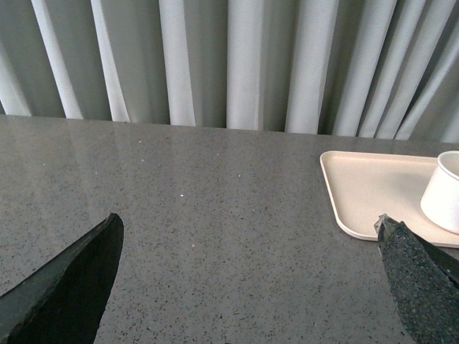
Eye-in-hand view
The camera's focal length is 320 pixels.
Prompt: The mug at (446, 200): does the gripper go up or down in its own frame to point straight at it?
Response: down

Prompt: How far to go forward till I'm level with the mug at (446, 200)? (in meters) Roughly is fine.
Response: 0.24 m

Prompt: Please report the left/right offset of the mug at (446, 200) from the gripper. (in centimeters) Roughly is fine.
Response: 28 cm to the right

